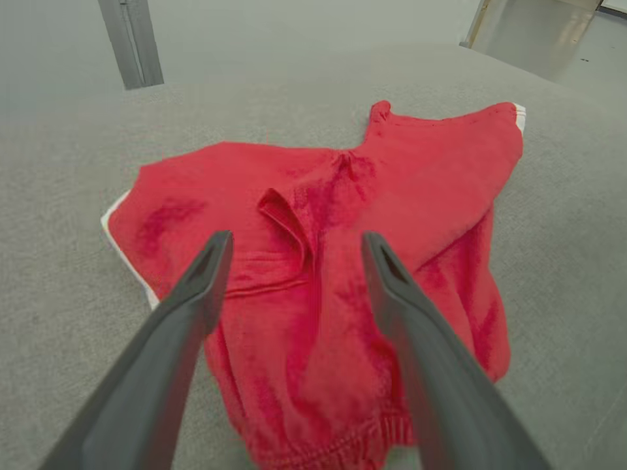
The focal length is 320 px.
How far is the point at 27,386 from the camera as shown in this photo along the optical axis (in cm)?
13.5

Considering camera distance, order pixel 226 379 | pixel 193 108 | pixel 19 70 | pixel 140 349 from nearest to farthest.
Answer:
pixel 140 349 → pixel 226 379 → pixel 193 108 → pixel 19 70

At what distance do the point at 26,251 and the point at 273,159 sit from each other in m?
0.164

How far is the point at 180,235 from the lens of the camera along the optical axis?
0.162 m

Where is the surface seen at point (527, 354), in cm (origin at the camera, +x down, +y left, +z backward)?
(7.0, -12.4, -19.4)

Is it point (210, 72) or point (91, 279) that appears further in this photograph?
point (210, 72)

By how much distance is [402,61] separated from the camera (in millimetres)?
459

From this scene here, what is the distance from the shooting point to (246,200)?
0.600ft

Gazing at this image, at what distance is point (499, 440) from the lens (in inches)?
2.11

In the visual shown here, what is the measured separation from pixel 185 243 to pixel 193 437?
0.089 metres

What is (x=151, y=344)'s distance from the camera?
0.063 metres

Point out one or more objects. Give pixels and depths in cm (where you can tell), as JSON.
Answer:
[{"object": "gathered hem", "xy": [327, 451]}, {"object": "garment", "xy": [432, 189], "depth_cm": 22.8}]

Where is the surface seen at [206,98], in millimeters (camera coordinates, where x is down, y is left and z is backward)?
(-145, 113, -323)

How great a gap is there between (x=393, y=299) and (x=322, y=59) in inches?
17.52

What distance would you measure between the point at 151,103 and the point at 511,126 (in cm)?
34.3

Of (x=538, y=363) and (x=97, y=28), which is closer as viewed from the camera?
(x=538, y=363)

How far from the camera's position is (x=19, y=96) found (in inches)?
19.18

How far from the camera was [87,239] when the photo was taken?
187 mm
